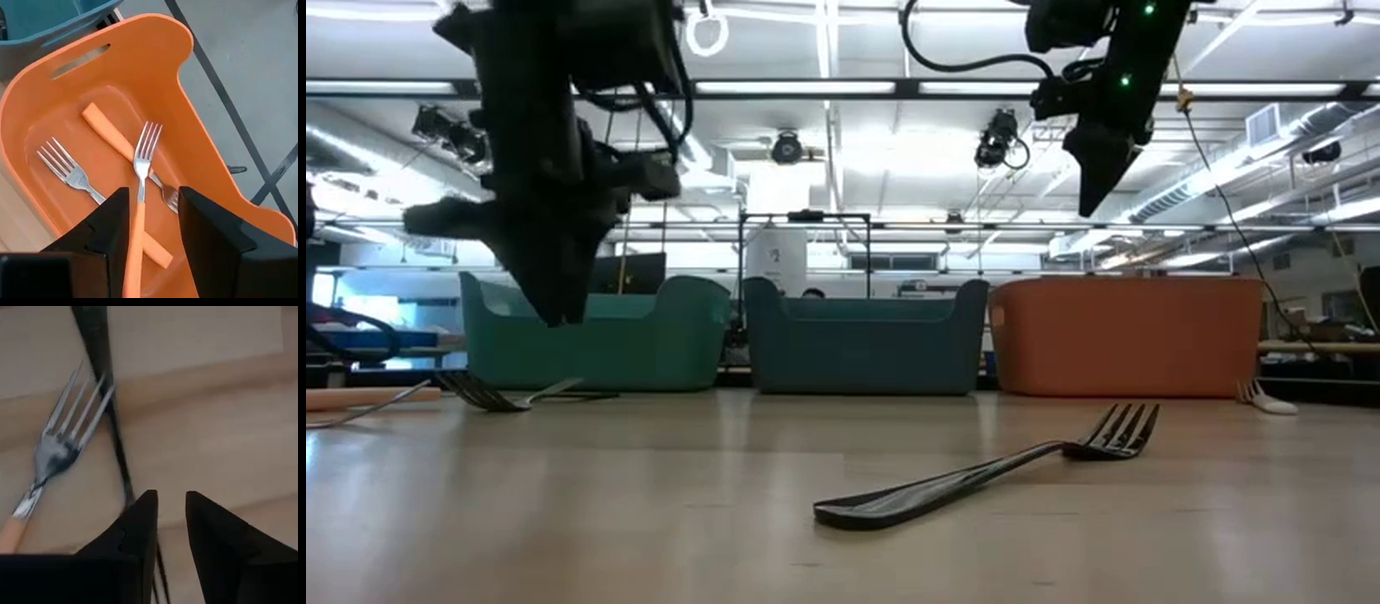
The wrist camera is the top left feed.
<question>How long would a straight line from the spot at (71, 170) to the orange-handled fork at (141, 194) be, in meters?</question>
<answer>~0.086 meters</answer>
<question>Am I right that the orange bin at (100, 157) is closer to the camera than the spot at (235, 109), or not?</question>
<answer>yes</answer>
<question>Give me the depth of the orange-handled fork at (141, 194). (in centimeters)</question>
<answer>~31.2 centimeters</answer>
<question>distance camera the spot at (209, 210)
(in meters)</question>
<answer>~0.084 meters</answer>
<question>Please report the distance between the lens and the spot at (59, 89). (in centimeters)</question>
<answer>~23.8 centimeters</answer>
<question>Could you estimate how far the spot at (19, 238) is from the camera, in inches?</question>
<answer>~10.0 inches</answer>
